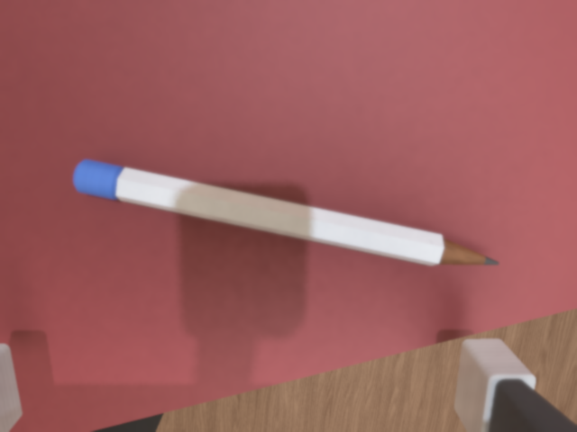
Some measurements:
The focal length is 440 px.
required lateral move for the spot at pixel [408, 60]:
right
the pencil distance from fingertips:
4.1 cm
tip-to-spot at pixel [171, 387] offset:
left by 2.2 cm, down by 1.6 cm, forward by 1.8 cm
